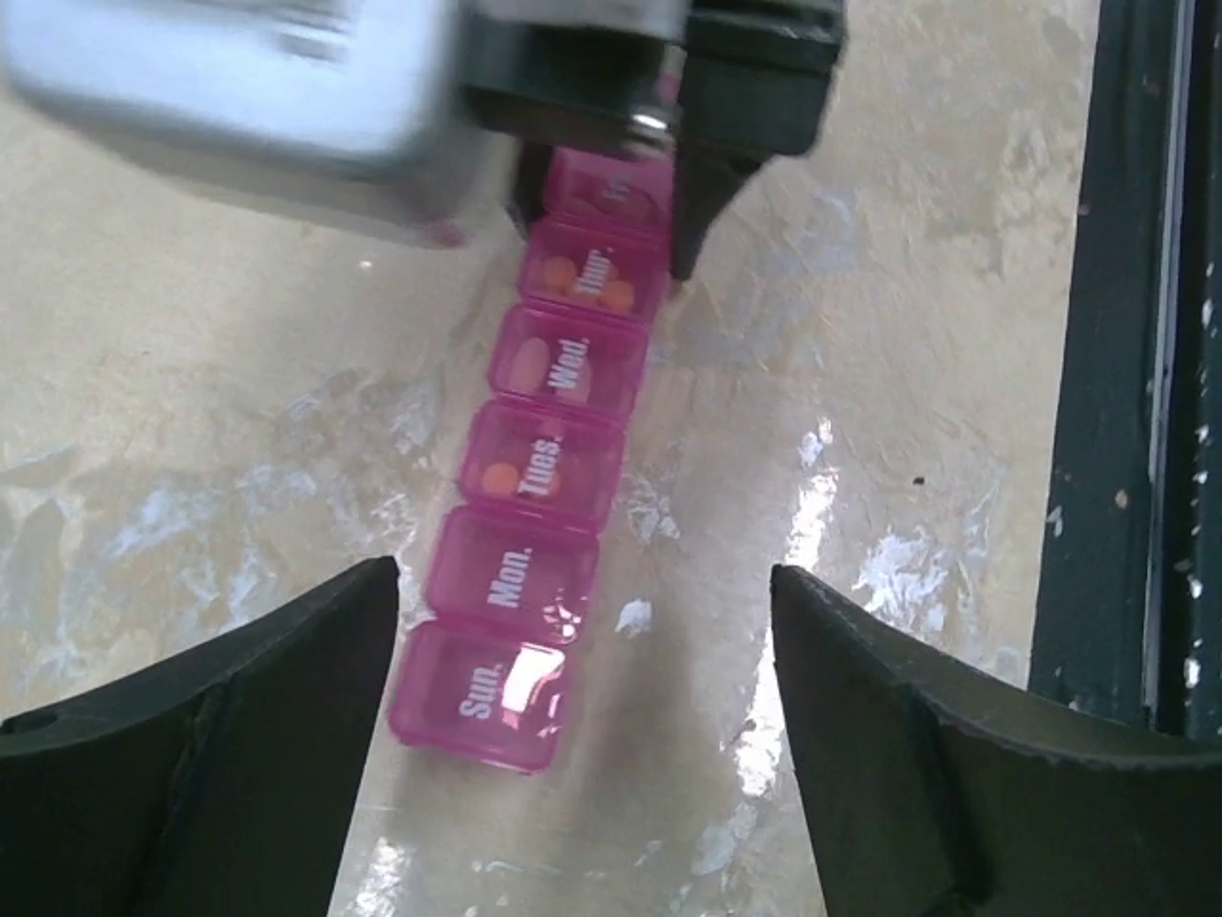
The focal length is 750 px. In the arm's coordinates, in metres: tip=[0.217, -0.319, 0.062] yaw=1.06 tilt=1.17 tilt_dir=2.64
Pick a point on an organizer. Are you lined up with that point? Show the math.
Organizer: pixel (485, 669)
Where the gripper would land if it went straight down: (589, 613)
Error right in the image ≈ -0.023 m
Error up in the image ≈ -0.014 m
Image right, in the arm's axes = (cos(yaw), sin(yaw)) = (cos(1.06), sin(1.06)) = (0.489, 0.872)
Image up, in the arm's axes = (-sin(yaw), cos(yaw)) = (-0.872, 0.489)
Move = error right × image right + error up × image up = -0.023 × (0.489, 0.872) + (-0.014) × (-0.872, 0.489) = (0.001, -0.027) m
Goal = tip + move = (0.217, -0.319) + (0.001, -0.027) = (0.218, -0.346) m
Distance to move = √(0.001² + (-0.027)²) = 0.027 m
Lined up (within 0.02 m)? 0.027 ≥ 0.02, so no
